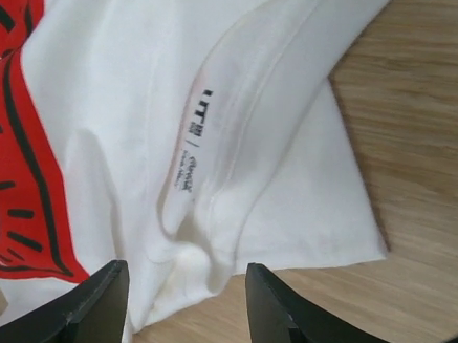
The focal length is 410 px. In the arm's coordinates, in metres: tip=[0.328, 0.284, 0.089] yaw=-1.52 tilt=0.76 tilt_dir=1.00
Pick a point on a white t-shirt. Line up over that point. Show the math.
White t-shirt: at (143, 116)
Going straight down, the gripper lands at: (269, 211)
Gap right in the image ~ -0.082 m
Gap up in the image ~ 0.033 m
Image right, in the arm's axes = (cos(yaw), sin(yaw)) = (cos(-1.52), sin(-1.52)) = (0.051, -0.999)
Image up, in the arm's axes = (-sin(yaw), cos(yaw)) = (0.999, 0.051)
Move = gap right * image right + gap up * image up = -0.082 * (0.051, -0.999) + 0.033 * (0.999, 0.051) = (0.029, 0.084) m
New position = tip + move = (0.328, 0.284) + (0.029, 0.084) = (0.357, 0.368) m
Distance to move = sqrt(0.029**2 + 0.084**2) = 0.089 m
Already lined up (within 0.02 m)? 0.089 >= 0.02, so no
